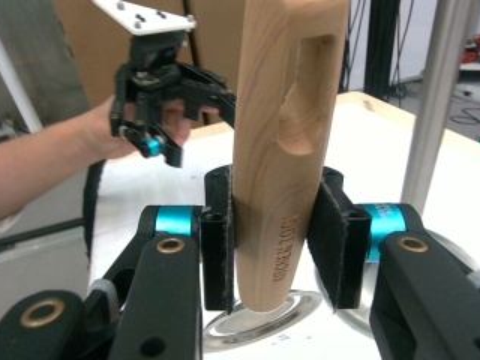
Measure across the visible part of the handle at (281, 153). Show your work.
True size ≈ 2.2 cm
Edge pixels: (234, 149), (322, 157)
Size in pixels = √((322 - 234)² + (157 - 149)²) = 88 px
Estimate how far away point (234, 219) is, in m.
0.095
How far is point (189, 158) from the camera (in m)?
0.553
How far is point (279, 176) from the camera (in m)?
0.080
